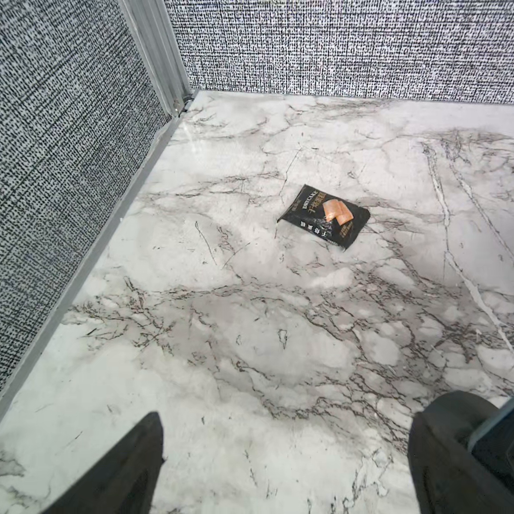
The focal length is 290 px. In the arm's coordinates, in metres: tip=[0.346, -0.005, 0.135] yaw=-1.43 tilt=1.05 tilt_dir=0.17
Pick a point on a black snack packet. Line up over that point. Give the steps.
Black snack packet: pixel (321, 213)
Where the gripper would land: (289, 444)
Gap right in the picture ≈ 0.034 m
Gap up in the picture ≈ 0.178 m
Picture right, in the arm's axes = (cos(yaw), sin(yaw)) = (cos(-1.43), sin(-1.43)) = (0.140, -0.990)
Picture up, in the arm's axes = (-sin(yaw), cos(yaw)) = (0.990, 0.140)
Move = gap right × picture right + gap up × picture up = 0.034 × (0.140, -0.990) + 0.178 × (0.990, 0.140) = (0.181, -0.009) m
Goal = tip + move = (0.346, -0.005) + (0.181, -0.009) = (0.527, -0.014) m
Length of the move = √(0.181² + (-0.009)²) = 0.181 m
Lined up before the move (within 0.02 m)? 0.181 ≥ 0.02, so no
